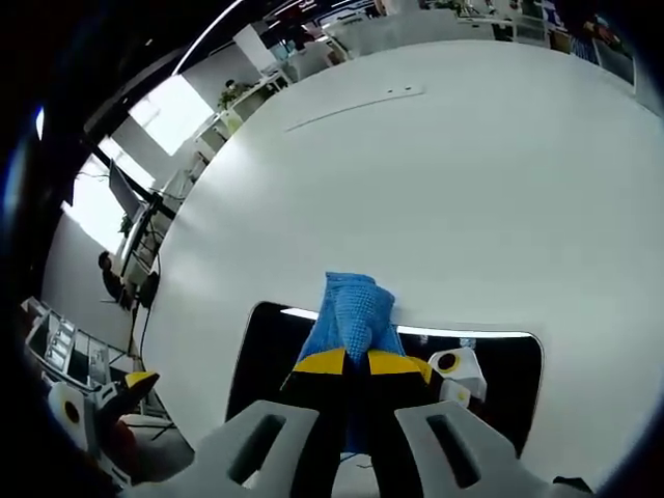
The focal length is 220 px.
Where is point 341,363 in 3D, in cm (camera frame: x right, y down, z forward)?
(-0.1, 4.8, 8.6)

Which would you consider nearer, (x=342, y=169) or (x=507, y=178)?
(x=507, y=178)

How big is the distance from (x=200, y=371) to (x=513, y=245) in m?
0.33

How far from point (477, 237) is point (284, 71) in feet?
7.29

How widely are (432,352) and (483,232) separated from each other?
0.09 meters

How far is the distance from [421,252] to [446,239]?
2.1cm

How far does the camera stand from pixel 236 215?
0.30 meters

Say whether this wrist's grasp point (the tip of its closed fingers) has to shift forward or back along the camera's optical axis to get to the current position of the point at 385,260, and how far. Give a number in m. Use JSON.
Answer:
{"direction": "forward", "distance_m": 0.032}

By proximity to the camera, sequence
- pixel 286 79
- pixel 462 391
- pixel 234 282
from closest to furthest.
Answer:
pixel 462 391, pixel 234 282, pixel 286 79

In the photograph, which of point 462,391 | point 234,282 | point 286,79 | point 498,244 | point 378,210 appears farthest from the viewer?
point 286,79

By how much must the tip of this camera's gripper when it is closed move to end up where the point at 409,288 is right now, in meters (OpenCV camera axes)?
(0.033, -0.030, 0.013)

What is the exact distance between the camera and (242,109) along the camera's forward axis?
2780 mm

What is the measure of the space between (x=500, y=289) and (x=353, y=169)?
187mm

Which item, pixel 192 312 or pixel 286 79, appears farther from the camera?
pixel 286 79

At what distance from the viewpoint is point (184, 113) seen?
116.19 inches

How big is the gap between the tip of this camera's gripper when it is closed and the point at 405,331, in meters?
0.03

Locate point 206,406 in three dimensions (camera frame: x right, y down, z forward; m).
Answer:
(-0.151, 0.171, 0.160)

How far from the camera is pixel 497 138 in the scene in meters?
0.17

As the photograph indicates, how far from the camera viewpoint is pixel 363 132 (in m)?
0.26

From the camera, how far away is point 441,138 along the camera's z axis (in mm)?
197

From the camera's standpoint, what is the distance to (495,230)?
0.427 feet

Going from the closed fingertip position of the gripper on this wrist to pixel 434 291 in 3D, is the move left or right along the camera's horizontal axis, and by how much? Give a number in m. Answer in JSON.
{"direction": "right", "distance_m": 0.048}

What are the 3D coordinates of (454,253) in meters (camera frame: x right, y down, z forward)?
(0.077, 0.001, 0.138)

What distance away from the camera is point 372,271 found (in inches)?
6.27

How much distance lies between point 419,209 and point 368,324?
0.11 m

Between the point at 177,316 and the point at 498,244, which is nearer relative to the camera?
the point at 498,244

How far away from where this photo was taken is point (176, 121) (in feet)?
9.54
